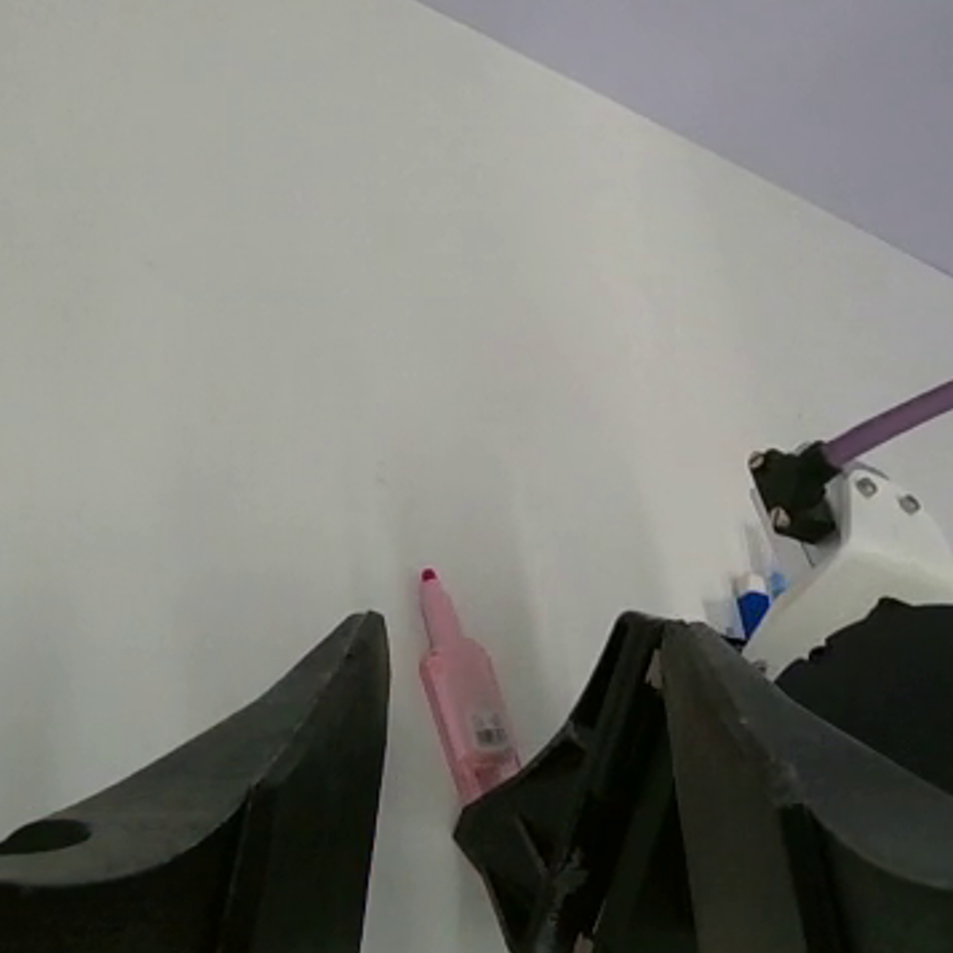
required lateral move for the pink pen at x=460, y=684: Left
